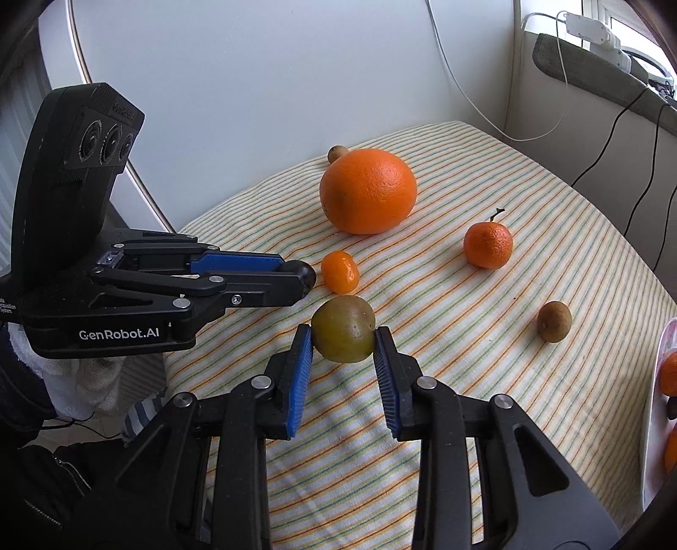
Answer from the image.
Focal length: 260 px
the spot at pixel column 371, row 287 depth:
6.7 inches
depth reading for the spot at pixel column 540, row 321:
4.9 inches
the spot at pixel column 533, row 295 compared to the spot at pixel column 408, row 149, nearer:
the spot at pixel column 533, row 295
